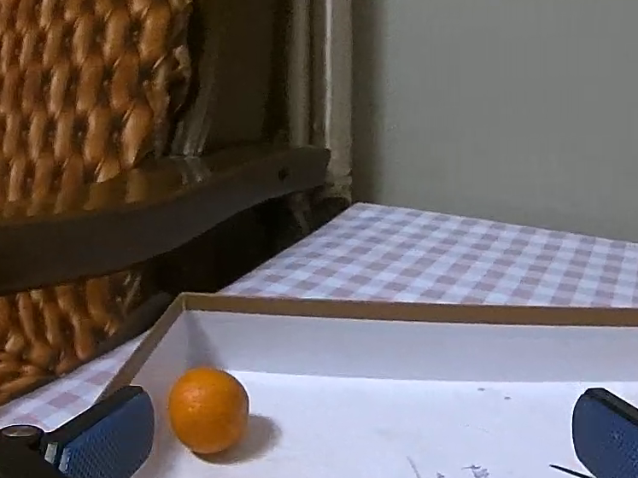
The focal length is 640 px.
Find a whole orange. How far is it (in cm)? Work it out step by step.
Position in the image: (206, 402)
Edge pixels: (167, 410), (248, 410)
Apparent size = 248 - 167 = 81 px
Real size ≈ 3.4 cm
Depth = focal length * real size / apparent size = 640 * 3.4 / 81 = 26.9 cm
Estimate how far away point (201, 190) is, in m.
0.48
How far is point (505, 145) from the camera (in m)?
0.63
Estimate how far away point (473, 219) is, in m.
0.62
